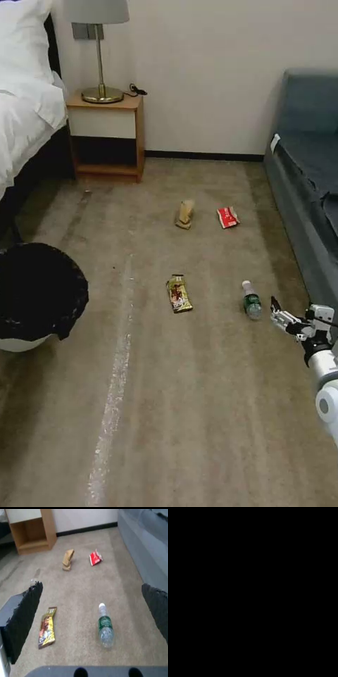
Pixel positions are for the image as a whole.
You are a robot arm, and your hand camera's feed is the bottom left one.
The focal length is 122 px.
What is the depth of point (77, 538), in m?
1.58
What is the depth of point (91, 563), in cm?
102.2
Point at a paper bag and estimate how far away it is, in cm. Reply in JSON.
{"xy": [67, 559], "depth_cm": 99.6}
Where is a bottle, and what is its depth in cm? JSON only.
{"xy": [105, 626], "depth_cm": 48.7}
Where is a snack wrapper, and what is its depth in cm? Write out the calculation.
Position in the image: (47, 627)
Endpoints: (46, 645), (48, 611)
Span in the image = sqrt((48 - 46)^2 + (645 - 611)^2) = 34 px
Actual span: about 16.6 cm
Depth = focal length * actual span / span in the image = 122 * 16.6 / 34 = 59.6 cm
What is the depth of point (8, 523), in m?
1.46
